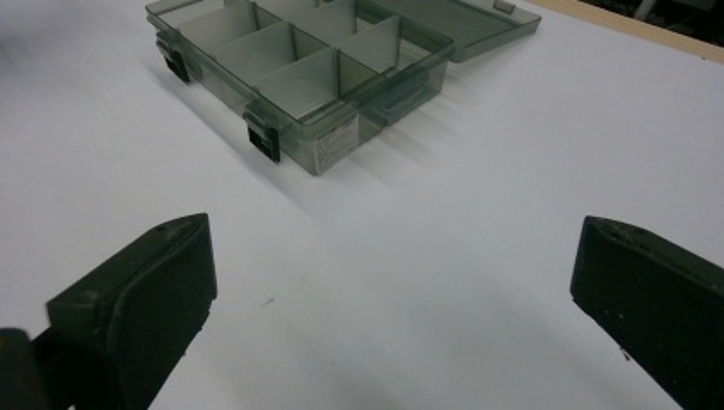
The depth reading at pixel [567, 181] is 23cm.
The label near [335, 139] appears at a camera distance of 22cm.
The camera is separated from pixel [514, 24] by 34cm.
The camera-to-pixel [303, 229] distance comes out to 20cm.
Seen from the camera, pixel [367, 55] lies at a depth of 27cm.
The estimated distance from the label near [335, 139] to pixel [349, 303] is 9cm.
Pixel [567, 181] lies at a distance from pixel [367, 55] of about 16cm.
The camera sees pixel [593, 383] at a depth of 16cm.
